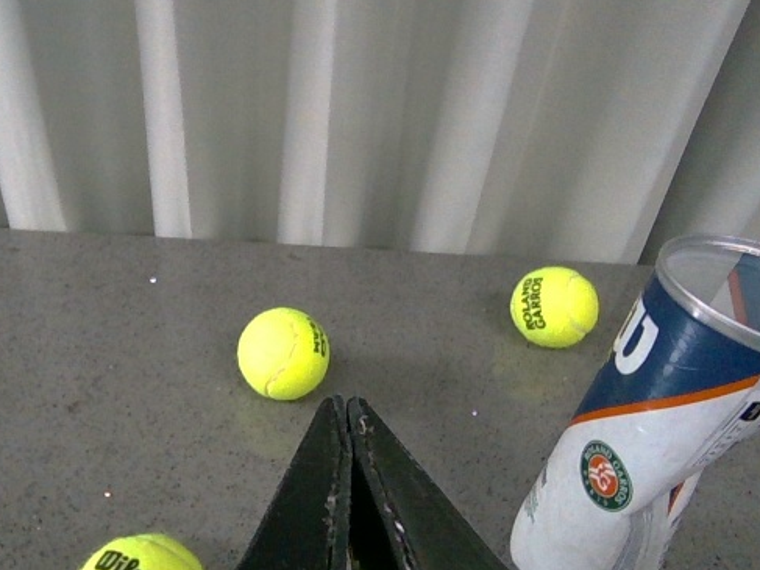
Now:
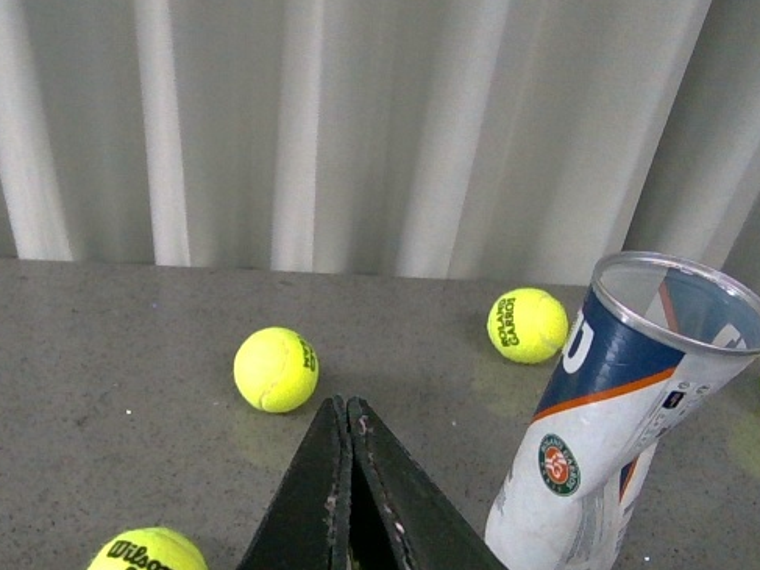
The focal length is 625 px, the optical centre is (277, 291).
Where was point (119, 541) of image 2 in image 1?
[109, 550]
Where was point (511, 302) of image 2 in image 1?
[537, 282]
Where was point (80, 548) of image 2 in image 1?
[69, 550]
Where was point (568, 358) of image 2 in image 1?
[623, 356]
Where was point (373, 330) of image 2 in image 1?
[387, 309]
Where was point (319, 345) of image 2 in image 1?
[329, 326]
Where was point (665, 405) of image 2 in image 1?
[743, 417]
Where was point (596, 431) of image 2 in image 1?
[655, 443]
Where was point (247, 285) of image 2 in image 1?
[252, 259]
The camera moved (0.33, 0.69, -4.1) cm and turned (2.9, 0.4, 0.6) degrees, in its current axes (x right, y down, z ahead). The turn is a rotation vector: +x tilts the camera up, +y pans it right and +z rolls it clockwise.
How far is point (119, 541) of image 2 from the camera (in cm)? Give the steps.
Match in image 1: (109, 550)
Lens distortion: small
Without the rotation = (109, 550) rotated by (-2.9, -0.4, -0.6) degrees = (103, 590)
Shift in y = 590 − 541 = 49 px
Pixels from centre = 590 − 291 = 299 px
Depth = (focal length × move down − pixels from centre × move ahead) ÷ shift = (625 × 0.69 − 299 × (-4.1)) ÷ 49 = (431.25 − (-1225.9)) ÷ 49 = 1657.15 ÷ 49 = 33.8 cm
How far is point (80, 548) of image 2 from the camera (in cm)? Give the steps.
Match in image 1: (69, 550)
Lens distortion: small
Without the rotation = (69, 550) rotated by (-2.9, -0.4, -0.6) degrees = (62, 591)
Shift in y = 591 − 548 = 43 px
Pixels from centre = 591 − 291 = 300 px
Depth = (focal length × move down − pixels from centre × move ahead) ÷ shift = (625 × 0.69 − 300 × (-4.1)) ÷ 43 = (431.25 − (-1230)) ÷ 43 = 1661.25 ÷ 43 = 38.6 cm
